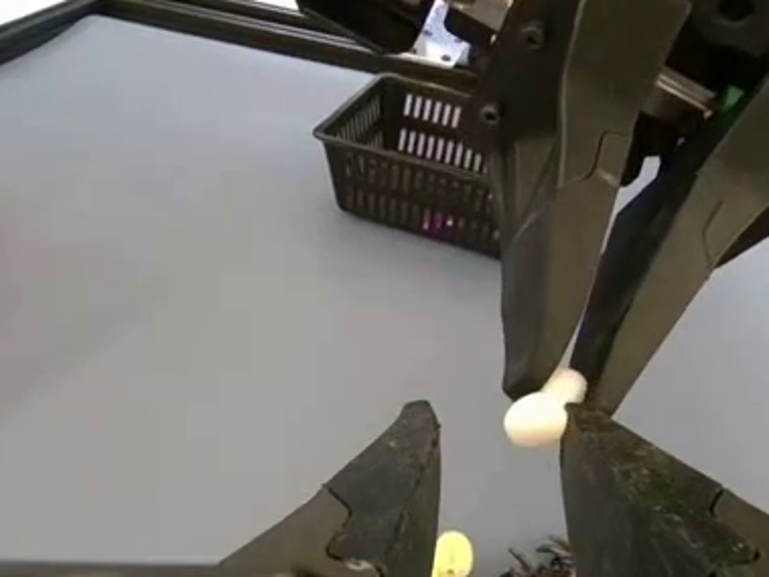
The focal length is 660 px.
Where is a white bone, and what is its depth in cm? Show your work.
Position in the image: (538, 411)
Opposite edges: (510, 440), (585, 384)
Size in pixels = √((585 - 510)² + (440 - 384)²) = 94 px
Physical size ≈ 1.7 cm
Depth = focal length · physical size / size in pixels = 660 · 1.7 / 94 = 11.9 cm
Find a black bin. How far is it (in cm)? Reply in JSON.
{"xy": [406, 167], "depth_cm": 35.4}
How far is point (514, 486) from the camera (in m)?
0.26
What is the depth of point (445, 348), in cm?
31.9
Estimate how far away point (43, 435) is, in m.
0.25
